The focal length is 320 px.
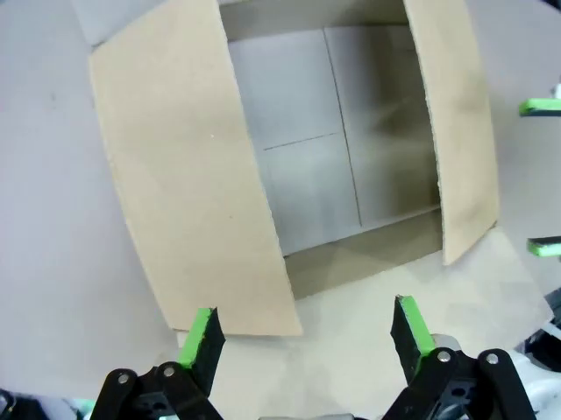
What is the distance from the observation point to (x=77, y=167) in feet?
1.019

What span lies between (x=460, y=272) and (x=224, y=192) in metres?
0.230

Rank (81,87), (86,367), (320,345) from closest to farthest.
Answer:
(320,345)
(81,87)
(86,367)

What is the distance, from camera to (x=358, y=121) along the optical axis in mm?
351

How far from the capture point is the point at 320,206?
364 millimetres

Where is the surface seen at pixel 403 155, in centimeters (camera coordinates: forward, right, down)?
(36.9, 15.3, -7.4)

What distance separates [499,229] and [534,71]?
0.348 meters

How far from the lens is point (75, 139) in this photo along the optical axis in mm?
303

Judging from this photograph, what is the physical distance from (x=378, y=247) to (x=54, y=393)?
21.26 inches

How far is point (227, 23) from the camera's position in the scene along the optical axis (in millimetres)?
250

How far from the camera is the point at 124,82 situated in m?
0.198

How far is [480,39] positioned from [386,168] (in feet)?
0.877

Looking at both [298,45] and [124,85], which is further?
[298,45]

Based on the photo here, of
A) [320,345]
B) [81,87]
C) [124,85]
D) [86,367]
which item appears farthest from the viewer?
[86,367]

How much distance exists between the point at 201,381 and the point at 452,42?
11.81 inches

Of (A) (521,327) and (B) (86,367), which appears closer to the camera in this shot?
(A) (521,327)

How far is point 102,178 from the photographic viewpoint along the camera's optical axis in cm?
31.9

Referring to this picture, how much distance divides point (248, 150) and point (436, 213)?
300 millimetres

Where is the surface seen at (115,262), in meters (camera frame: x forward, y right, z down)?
(0.341, -0.196, 0.057)

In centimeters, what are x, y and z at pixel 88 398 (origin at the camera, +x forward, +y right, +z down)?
(37.5, -30.2, 29.0)

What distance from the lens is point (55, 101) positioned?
28.8 centimetres

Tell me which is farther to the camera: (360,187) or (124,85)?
(360,187)

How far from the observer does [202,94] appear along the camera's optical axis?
18.1 cm
